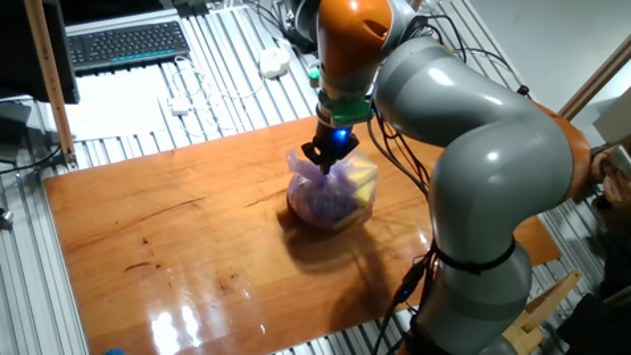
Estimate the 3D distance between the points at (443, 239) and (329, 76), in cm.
41.2
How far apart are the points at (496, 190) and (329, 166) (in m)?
0.61
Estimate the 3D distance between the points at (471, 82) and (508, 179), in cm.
18.7
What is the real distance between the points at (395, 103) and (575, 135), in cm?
24.3
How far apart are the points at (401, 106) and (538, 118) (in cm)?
18.7
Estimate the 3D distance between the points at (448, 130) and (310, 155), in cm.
42.7
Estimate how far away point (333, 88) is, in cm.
110.7
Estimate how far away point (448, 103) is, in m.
0.85
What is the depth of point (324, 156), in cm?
128.7
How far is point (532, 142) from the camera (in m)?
0.75
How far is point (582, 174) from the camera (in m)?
0.77
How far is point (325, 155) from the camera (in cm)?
128.1
